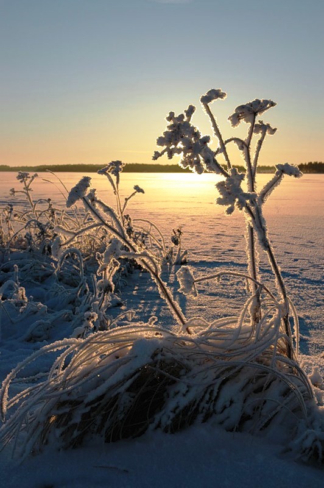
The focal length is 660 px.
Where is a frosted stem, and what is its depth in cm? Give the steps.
Pixel: (217, 134)
Edge pixels: (205, 103), (231, 168)
Size in pixels = √((231 − 205)² + (168 − 103)²) = 70 px
Actual size ≈ 14.2 cm
Distance from the camera = focal length × actual size / size in pixels = 660 × 14.2 / 70 = 133.9 cm
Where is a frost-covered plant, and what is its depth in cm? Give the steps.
Pixel: (233, 182)
Edge pixels: (202, 96), (292, 355)
Size in pixels = √((292 − 202)² + (355 − 96)²) = 274 px
Actual size ≈ 52.3 cm
Distance from the camera = focal length × actual size / size in pixels = 660 × 52.3 / 274 = 126.0 cm
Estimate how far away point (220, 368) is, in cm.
127.1
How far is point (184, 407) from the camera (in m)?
1.233
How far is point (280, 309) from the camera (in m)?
1.312
